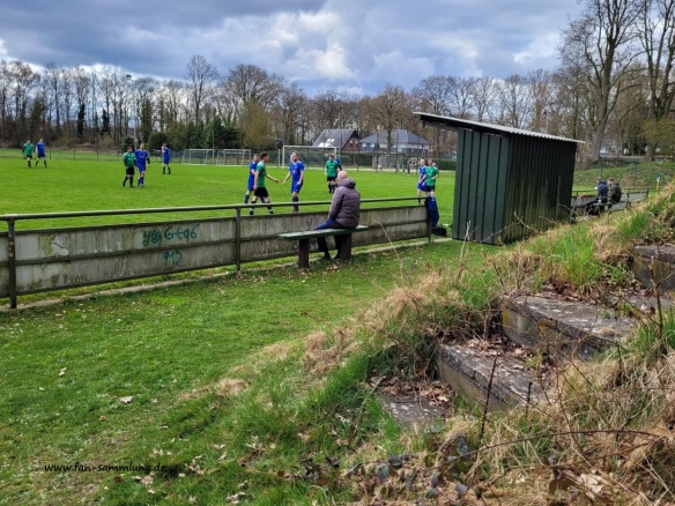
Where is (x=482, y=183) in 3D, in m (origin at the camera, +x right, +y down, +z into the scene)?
(3.36, -1.62, 13.80)

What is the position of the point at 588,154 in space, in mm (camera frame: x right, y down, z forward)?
(23253, -9143, 55184)

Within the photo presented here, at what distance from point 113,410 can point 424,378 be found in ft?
7.97

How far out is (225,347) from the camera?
19.8ft

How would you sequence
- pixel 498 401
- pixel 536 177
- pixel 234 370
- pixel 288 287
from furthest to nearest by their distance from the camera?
1. pixel 536 177
2. pixel 288 287
3. pixel 234 370
4. pixel 498 401

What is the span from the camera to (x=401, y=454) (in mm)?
2859

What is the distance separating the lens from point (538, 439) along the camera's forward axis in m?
2.67

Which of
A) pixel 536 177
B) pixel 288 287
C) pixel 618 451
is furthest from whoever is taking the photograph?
pixel 536 177

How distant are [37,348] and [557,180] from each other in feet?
42.9

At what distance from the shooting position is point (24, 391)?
16.1 feet

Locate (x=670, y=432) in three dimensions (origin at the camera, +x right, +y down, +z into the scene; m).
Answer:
(1.31, 0.71, 2.35)

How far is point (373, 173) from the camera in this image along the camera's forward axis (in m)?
50.2

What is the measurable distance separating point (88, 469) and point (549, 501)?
286cm

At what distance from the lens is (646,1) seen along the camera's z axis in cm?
4731

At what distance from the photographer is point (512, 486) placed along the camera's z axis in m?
2.44

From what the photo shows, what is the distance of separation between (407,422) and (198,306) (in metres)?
4.85

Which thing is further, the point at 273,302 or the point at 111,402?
the point at 273,302

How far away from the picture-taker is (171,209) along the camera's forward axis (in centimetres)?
879

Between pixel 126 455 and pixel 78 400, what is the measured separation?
1104 millimetres

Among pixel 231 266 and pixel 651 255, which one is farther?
pixel 231 266

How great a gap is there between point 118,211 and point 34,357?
322 cm

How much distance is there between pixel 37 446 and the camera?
158 inches

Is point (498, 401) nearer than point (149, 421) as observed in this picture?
Yes
